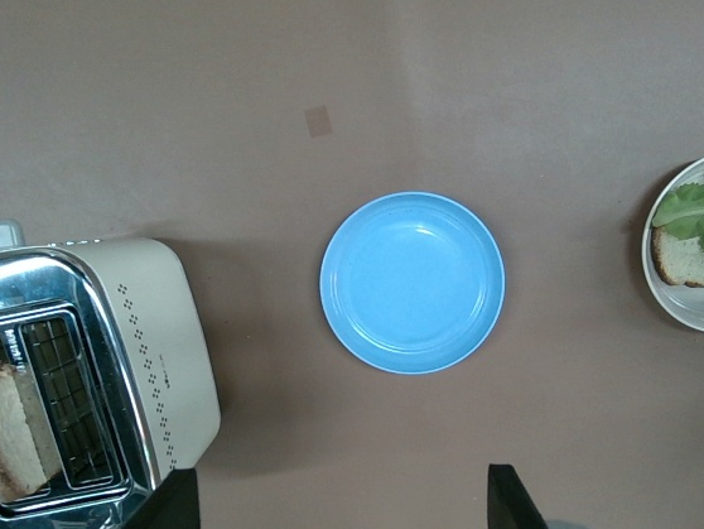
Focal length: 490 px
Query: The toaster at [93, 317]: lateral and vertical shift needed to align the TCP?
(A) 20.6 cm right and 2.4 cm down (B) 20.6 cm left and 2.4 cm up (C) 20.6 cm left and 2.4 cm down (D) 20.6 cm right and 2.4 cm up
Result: (B)
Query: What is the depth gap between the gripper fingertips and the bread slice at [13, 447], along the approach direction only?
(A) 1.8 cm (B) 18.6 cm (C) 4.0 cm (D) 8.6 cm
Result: (B)
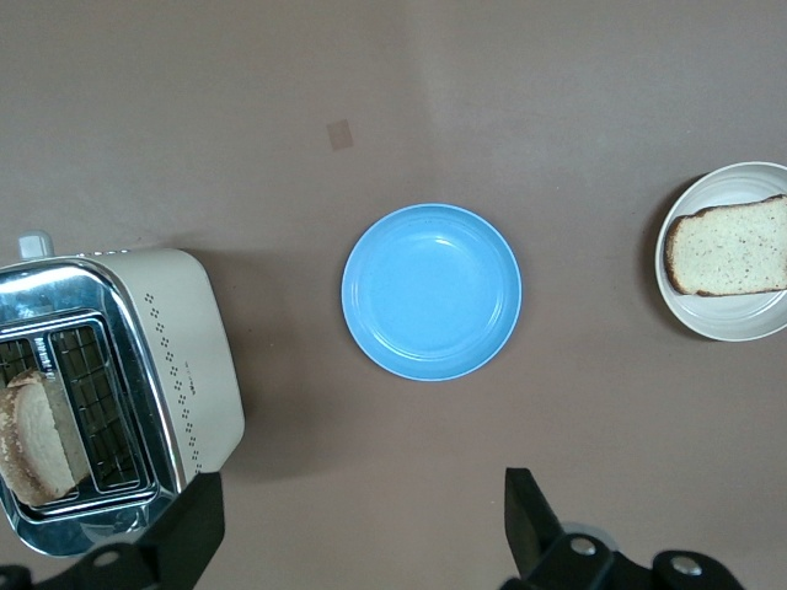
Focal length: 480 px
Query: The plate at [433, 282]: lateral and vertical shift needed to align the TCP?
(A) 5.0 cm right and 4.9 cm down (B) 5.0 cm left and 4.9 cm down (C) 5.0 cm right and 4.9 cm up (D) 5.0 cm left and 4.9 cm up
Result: (C)
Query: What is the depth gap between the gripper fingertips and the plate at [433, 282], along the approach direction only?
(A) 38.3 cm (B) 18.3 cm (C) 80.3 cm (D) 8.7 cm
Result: (A)
